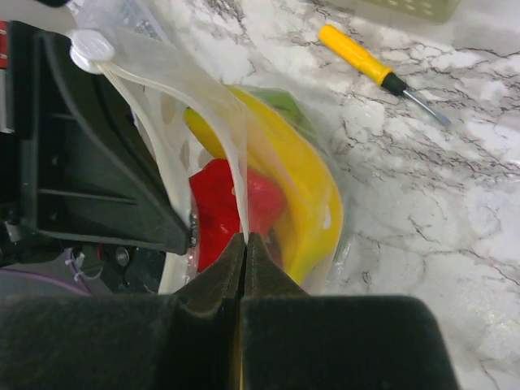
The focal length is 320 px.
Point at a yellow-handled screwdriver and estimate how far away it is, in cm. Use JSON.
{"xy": [335, 40], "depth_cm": 29.7}
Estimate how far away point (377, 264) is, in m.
0.313
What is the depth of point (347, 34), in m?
0.306
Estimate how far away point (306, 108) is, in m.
0.333
